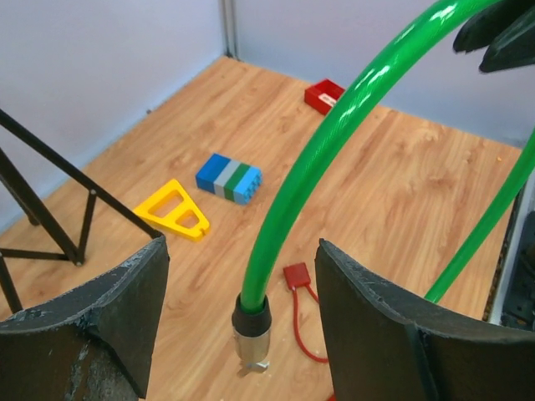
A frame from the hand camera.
how far do I still have to push forward to be even with the small red padlock at pixel (295, 275)
[cm] Round it.

It's 16 centimeters.

Is the small red padlock at pixel (295, 275) left or right of the gripper, and by how much in cm? Round it.

7 centimeters to the right.

